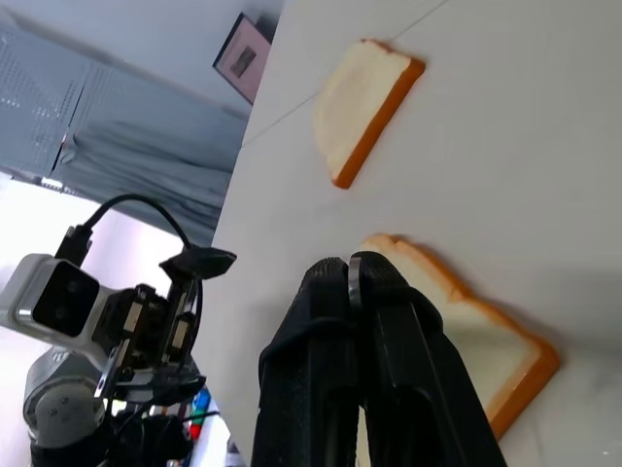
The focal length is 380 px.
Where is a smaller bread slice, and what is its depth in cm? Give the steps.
Location: (367, 87)
Opposite edges: (324, 155), (391, 51)
Size in pixels = sqrt((391 - 324)^2 + (155 - 51)^2) = 124 px
True size: about 9.7 cm
Depth = focal length * true size / size in pixels = 380 * 9.7 / 124 = 29.7 cm
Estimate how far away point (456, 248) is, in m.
0.19
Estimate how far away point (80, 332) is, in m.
0.25
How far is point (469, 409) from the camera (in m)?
0.06
